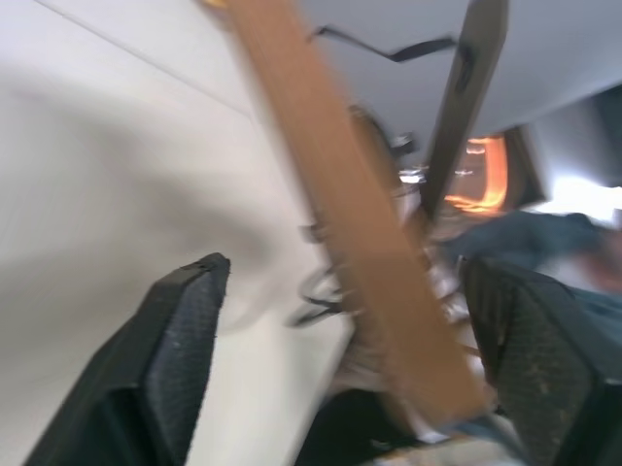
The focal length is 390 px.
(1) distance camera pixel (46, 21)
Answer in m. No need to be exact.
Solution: ~0.27 meters
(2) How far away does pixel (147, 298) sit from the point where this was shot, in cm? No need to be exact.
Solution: ~7 centimeters
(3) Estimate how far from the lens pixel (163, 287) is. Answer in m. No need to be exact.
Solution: ~0.08 meters
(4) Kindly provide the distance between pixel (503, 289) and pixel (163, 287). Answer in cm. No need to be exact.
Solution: ~7 centimeters
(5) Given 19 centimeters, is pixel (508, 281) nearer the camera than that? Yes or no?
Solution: Yes
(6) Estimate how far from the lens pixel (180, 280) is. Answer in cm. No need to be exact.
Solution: ~8 centimeters
